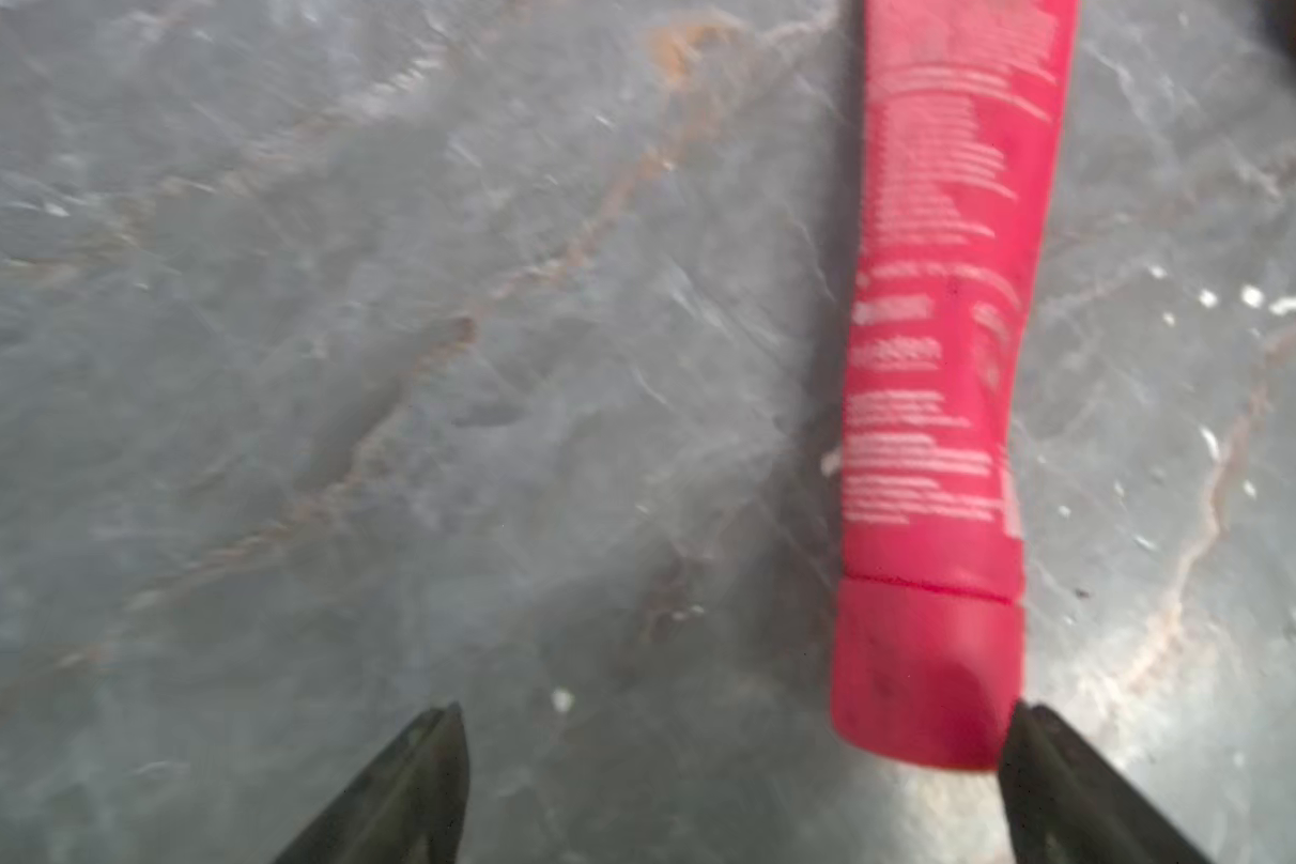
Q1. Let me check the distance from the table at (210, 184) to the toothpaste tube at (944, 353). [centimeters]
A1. Approx. 13.8 centimeters

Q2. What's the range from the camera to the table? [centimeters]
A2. Approx. 13.7 centimeters

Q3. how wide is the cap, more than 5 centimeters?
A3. No

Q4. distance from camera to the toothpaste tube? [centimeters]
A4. Approx. 11.6 centimeters

